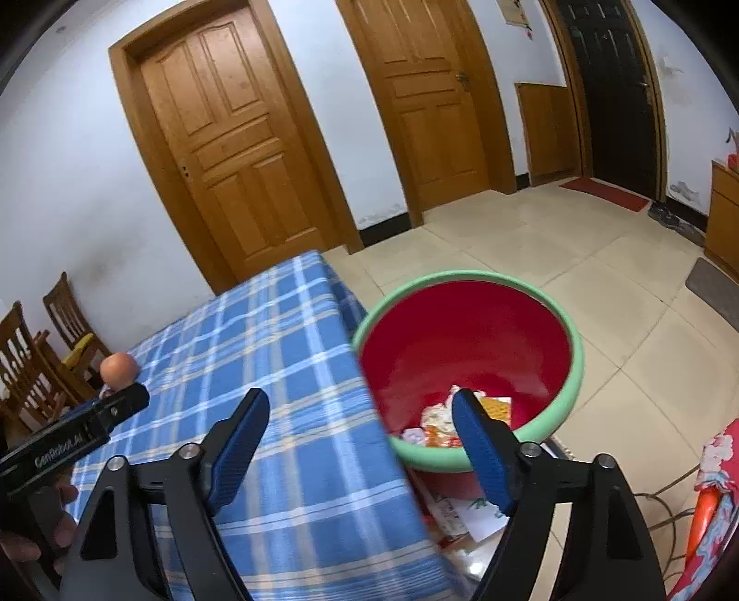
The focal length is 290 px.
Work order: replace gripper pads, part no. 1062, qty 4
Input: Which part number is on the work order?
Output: The part number is 1062.
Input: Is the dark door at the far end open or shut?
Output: Shut.
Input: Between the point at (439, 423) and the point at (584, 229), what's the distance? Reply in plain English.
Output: roughly 158.1cm
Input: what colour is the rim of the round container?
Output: The rim is light green.
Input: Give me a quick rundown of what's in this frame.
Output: A gripper camera view of a room with a cloth-covered table, a round open bin holding some litter, wooden chairs, a tiled floor and several doors along the wall.
